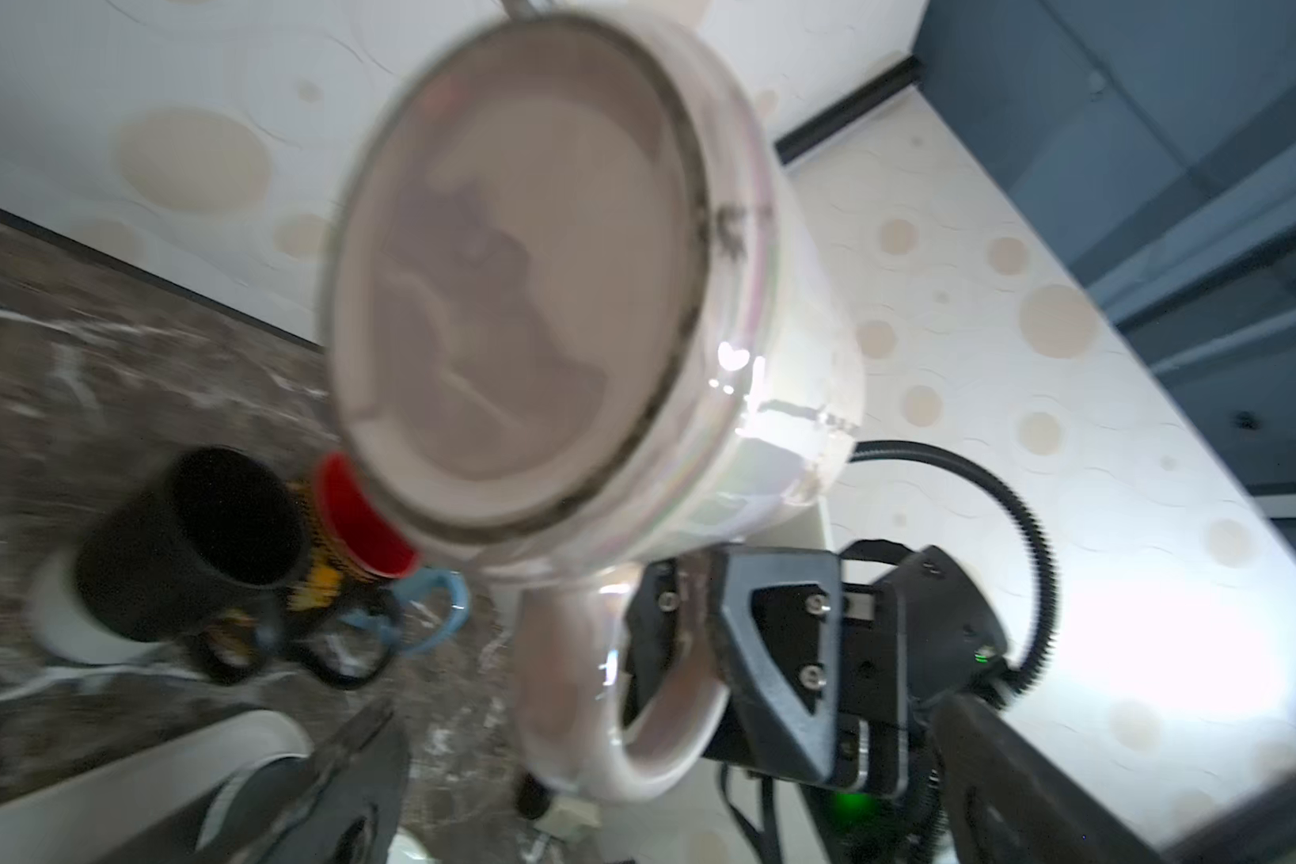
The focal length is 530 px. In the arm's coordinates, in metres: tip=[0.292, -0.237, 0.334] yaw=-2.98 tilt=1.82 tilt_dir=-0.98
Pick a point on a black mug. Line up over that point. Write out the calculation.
Black mug: pixel (158, 552)
Where the gripper would land: below the picture
Gap right in the picture ≈ -0.134 m
Gap up in the picture ≈ 0.187 m
Picture right, in the arm's axes = (cos(yaw), sin(yaw)) = (cos(-2.98), sin(-2.98)) = (-0.987, -0.161)
Picture up, in the arm's axes = (-sin(yaw), cos(yaw)) = (0.161, -0.987)
Move = gap right × picture right + gap up × picture up = -0.134 × (-0.987, -0.161) + 0.187 × (0.161, -0.987) = (0.162, -0.163) m
Target = tip + move = (0.292, -0.237) + (0.162, -0.163) = (0.454, -0.400) m
Length of the move = √(0.162² + (-0.163)²) = 0.230 m
Lined up to begin with (within 0.02 m)? 0.230 ≥ 0.02, so no
